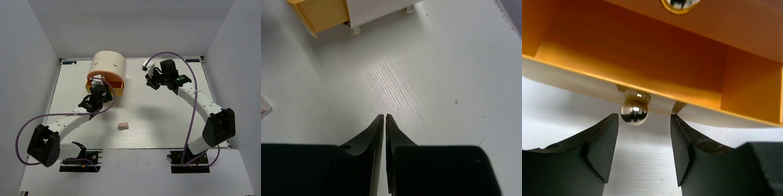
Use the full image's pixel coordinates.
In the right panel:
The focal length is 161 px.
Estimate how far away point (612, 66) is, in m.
0.179
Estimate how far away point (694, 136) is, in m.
0.091
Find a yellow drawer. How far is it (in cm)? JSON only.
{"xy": [644, 53], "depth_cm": 18.7}
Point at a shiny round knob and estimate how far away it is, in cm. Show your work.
Position in the image: (634, 112)
Edge pixels: (621, 110), (647, 115)
Span in pixels = √((647 − 621)² + (115 − 110)²) = 26 px
Physical span ≈ 2.1 cm
Distance from the camera = focal length × physical span / span in pixels = 161 × 2.1 / 26 = 13.0 cm
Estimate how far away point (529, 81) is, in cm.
24.2
